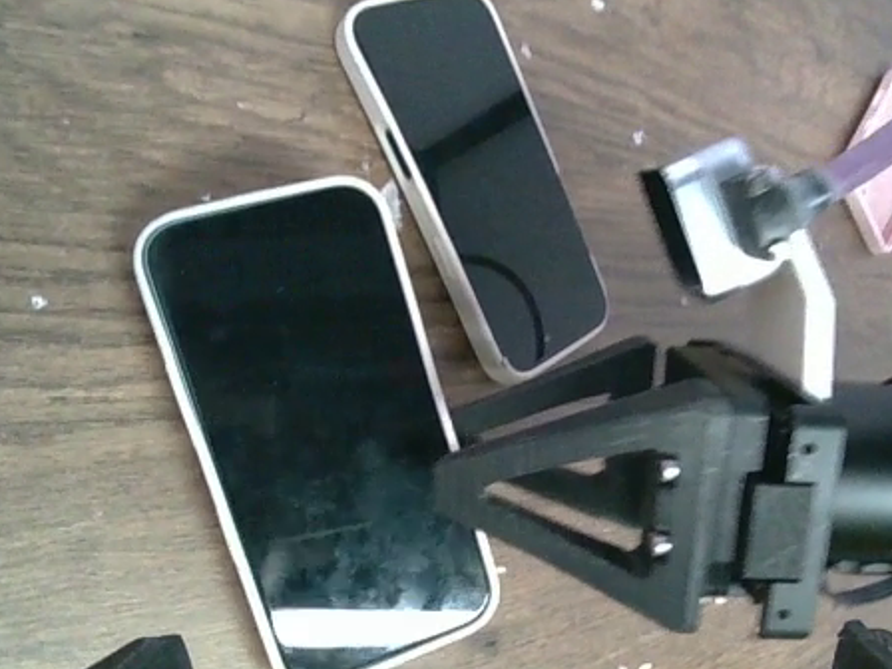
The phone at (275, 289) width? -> 3.1 inches.
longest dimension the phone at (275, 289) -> 6.2 inches.
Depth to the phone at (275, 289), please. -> 9.5 inches.
